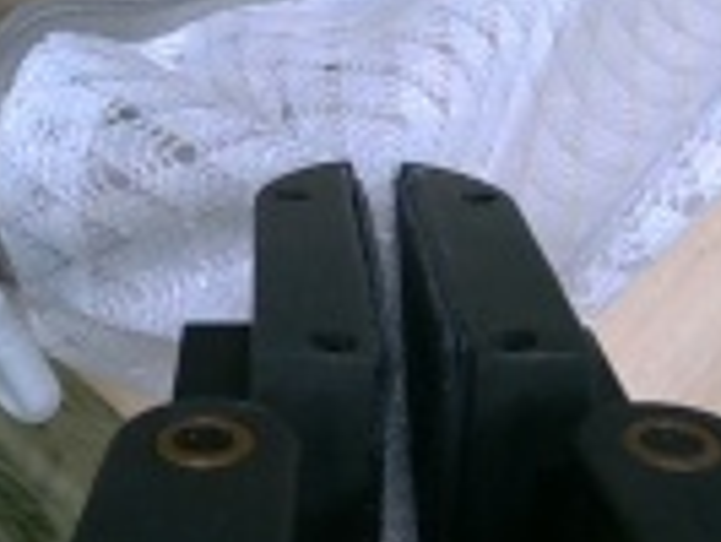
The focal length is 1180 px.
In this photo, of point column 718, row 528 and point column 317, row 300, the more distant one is point column 317, row 300.
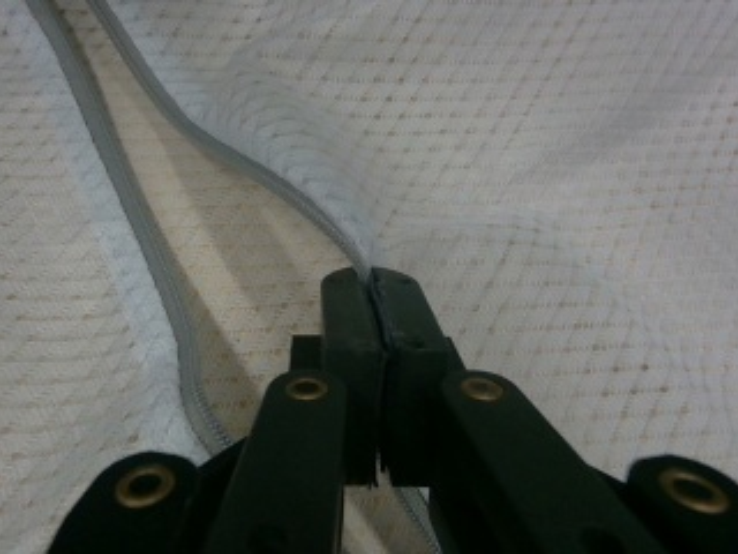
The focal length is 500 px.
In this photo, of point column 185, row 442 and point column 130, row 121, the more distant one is point column 130, row 121.
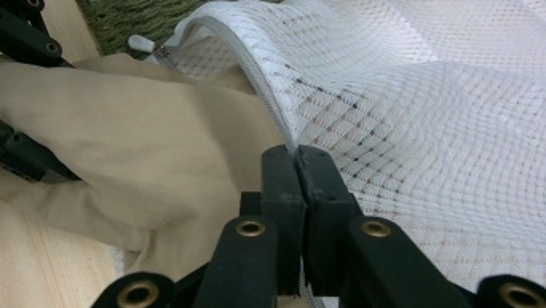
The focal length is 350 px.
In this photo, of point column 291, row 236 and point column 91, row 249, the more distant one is point column 91, row 249.
